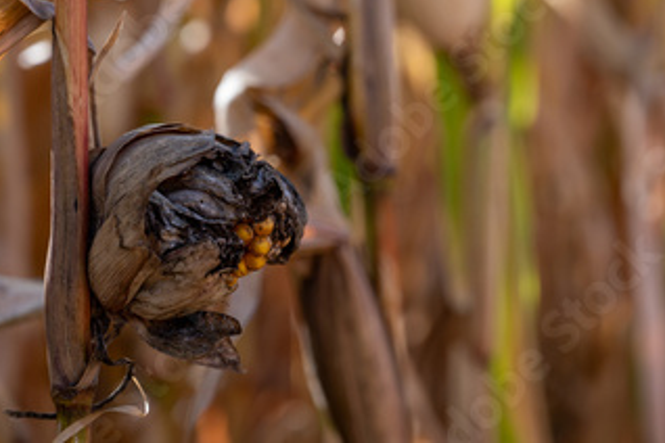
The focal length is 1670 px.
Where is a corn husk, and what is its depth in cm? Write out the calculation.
Pixel: (182, 235)
Edge pixels: (166, 352), (197, 130)
Size in pixels = sqrt((197 - 166)**2 + (352 - 130)**2) = 224 px
Real size ~ 10.6 cm
Distance from the camera = focal length * real size / size in pixels = 1670 * 10.6 / 224 = 79.0 cm
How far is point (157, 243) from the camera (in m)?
0.779
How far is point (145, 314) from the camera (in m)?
0.797
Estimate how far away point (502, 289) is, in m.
1.244
